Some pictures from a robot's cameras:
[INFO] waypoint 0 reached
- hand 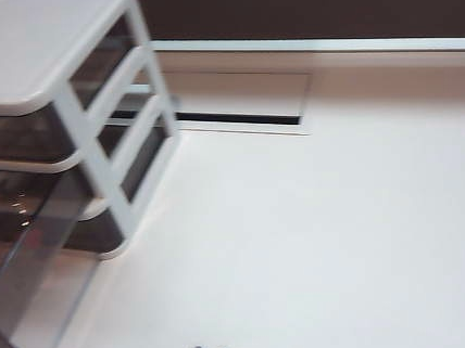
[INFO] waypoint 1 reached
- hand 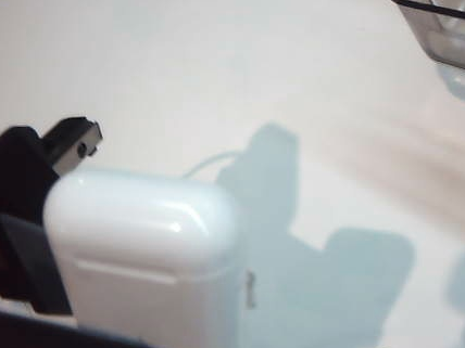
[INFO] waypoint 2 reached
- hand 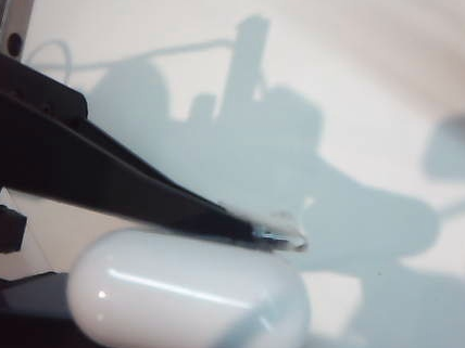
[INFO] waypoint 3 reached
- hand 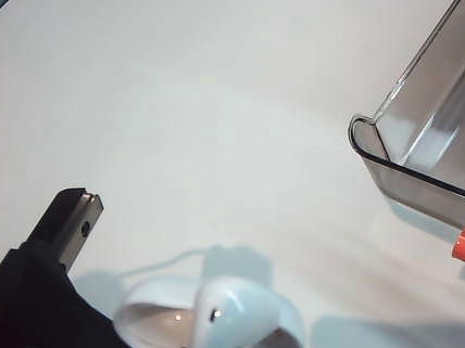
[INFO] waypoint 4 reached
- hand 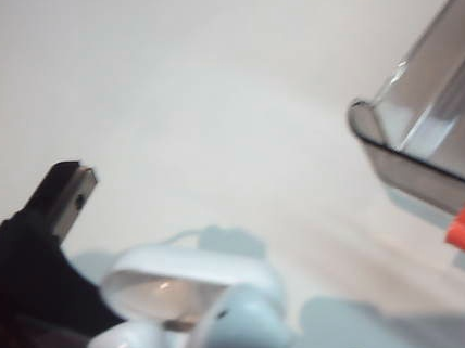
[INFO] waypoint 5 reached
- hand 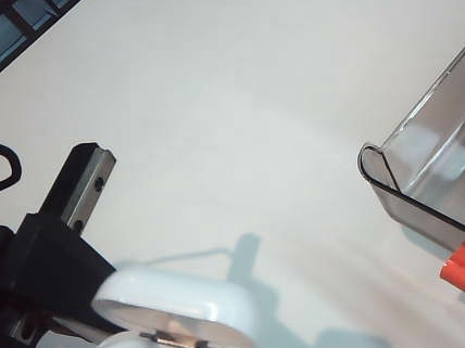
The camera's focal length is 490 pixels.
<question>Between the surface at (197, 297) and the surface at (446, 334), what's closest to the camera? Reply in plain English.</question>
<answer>The closer one is the surface at (197, 297).</answer>
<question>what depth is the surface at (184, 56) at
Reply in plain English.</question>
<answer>Its depth is about 21.4 in.</answer>
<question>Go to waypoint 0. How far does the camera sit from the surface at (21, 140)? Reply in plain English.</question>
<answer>Close to 13.0 in.</answer>
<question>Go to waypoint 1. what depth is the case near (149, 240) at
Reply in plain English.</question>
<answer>That's 3.8 in.</answer>
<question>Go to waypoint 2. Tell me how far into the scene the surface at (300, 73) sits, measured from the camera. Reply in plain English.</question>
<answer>9.3 in from the camera.</answer>
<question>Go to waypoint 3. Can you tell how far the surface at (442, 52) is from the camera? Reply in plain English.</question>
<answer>It's 8.9 in away.</answer>
